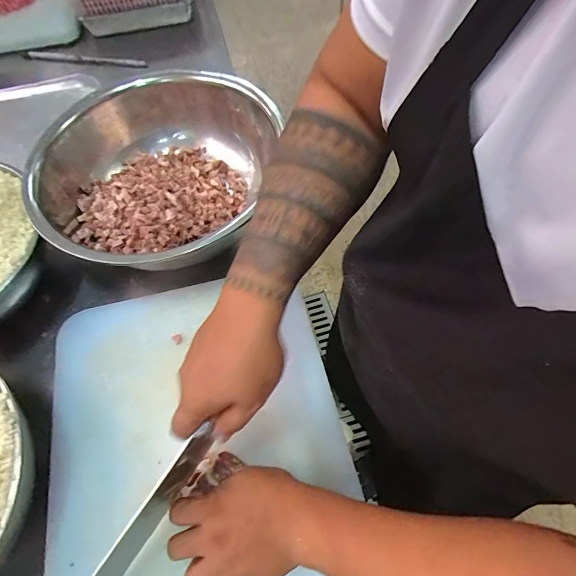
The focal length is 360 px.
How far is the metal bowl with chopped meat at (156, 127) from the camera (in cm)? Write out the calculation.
Endpoints: (23, 173), (260, 173)
True size: about 37.5 cm
Size in pixels = 260 - 23 = 237 px
Depth = focal length * true size / size in pixels = 360 * 37.5 / 237 = 57.0 cm
